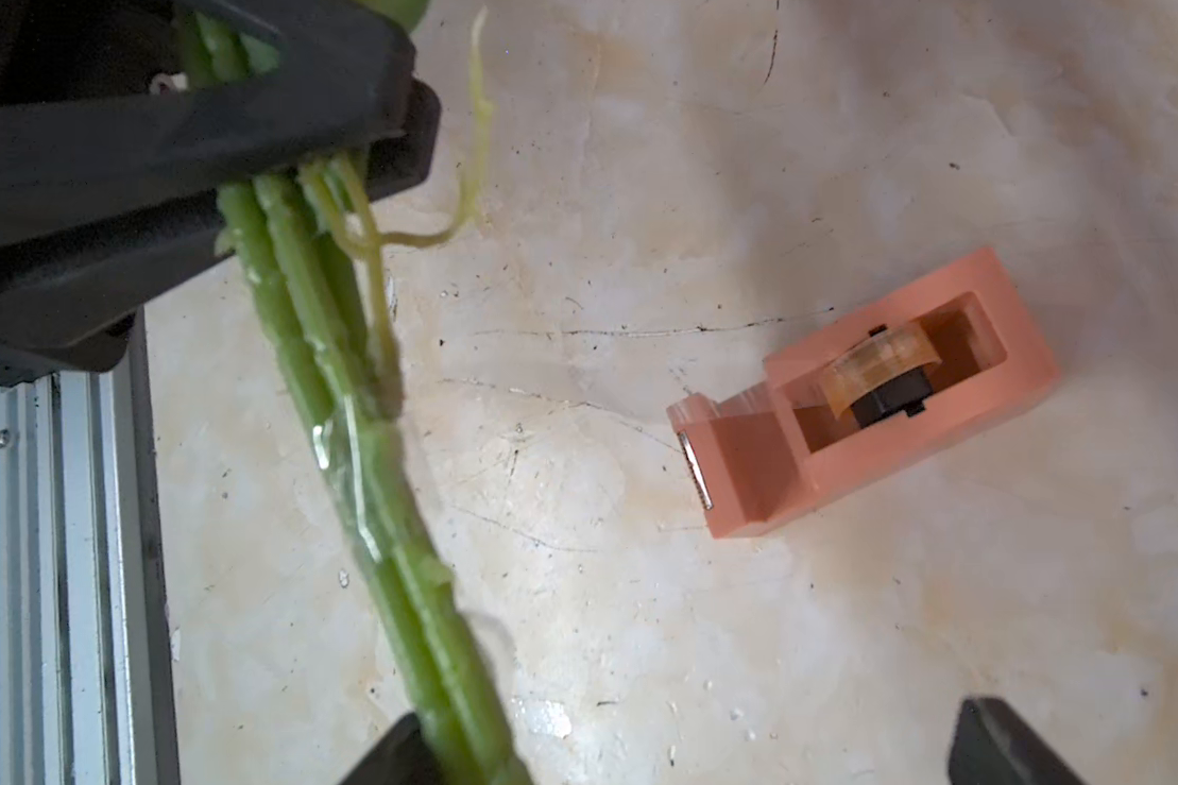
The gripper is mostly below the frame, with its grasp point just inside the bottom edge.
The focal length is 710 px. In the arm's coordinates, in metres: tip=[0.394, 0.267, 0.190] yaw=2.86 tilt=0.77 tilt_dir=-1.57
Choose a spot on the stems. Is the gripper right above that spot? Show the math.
Stems: pixel (383, 531)
Where the gripper would land: (823, 650)
Offset right in the image ≈ -0.035 m
Offset up in the image ≈ 0.028 m
Image right, in the arm's axes = (cos(yaw), sin(yaw)) = (cos(2.86), sin(2.86)) = (-0.961, 0.278)
Image up, in the arm's axes = (-sin(yaw), cos(yaw)) = (-0.278, -0.961)
Move = offset right × image right + offset up × image up = -0.035 × (-0.961, 0.278) + 0.028 × (-0.278, -0.961) = (0.026, -0.037) m
Goal = tip + move = (0.394, 0.267) + (0.026, -0.037) = (0.420, 0.230) m
Length of the move = √(0.026² + (-0.037)²) = 0.045 m
Lined up (within 0.02 m)? 0.045 ≥ 0.02, so no
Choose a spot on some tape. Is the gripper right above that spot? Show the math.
Tape: pixel (872, 397)
Where the gripper would land: (823, 650)
Offset right in the image ≈ 0.023 m
Offset up in the image ≈ 0.074 m
Image right, in the arm's axes = (cos(yaw), sin(yaw)) = (cos(2.86), sin(2.86)) = (-0.961, 0.278)
Image up, in the arm's axes = (-sin(yaw), cos(yaw)) = (-0.278, -0.961)
Move = offset right × image right + offset up × image up = 0.023 × (-0.961, 0.278) + 0.074 × (-0.278, -0.961) = (-0.043, -0.065) m
Goal = tip + move = (0.394, 0.267) + (-0.043, -0.065) = (0.351, 0.202) m
Length of the move = √((-0.043)² + (-0.065)²) = 0.078 m
Lined up (within 0.02 m)? 0.078 ≥ 0.02, so no
